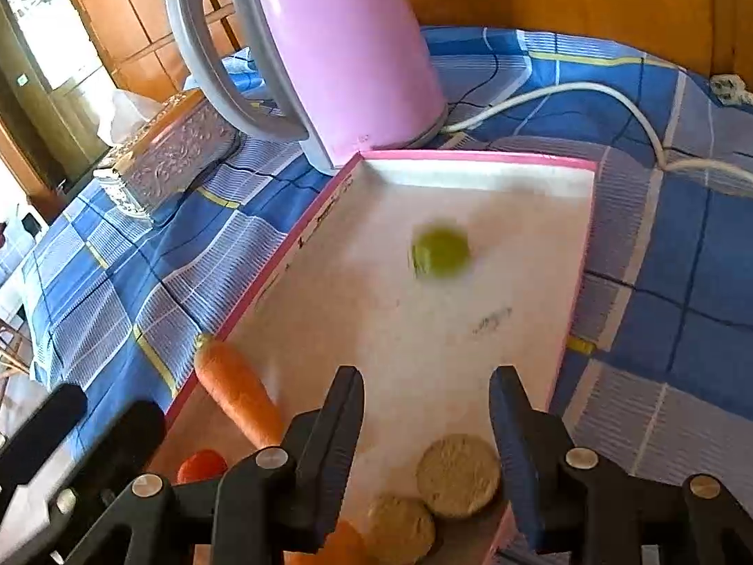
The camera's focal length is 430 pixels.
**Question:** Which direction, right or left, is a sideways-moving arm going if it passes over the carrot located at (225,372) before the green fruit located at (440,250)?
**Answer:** right

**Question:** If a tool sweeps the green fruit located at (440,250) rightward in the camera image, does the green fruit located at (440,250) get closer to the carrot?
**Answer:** no

